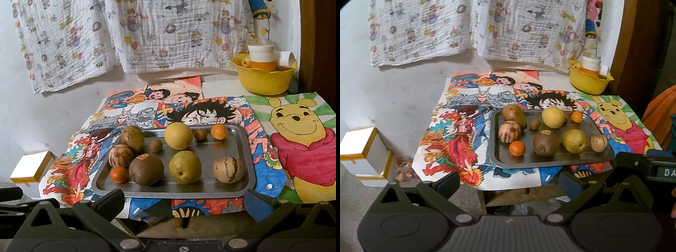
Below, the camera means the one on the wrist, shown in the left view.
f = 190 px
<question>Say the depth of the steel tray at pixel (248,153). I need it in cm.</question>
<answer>approx. 32.9cm</answer>
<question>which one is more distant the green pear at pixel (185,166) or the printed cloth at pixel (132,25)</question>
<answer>the printed cloth</answer>
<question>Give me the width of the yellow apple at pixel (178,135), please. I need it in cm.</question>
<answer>approx. 6.1cm</answer>
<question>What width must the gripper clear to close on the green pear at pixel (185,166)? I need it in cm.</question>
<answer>approx. 5.3cm</answer>
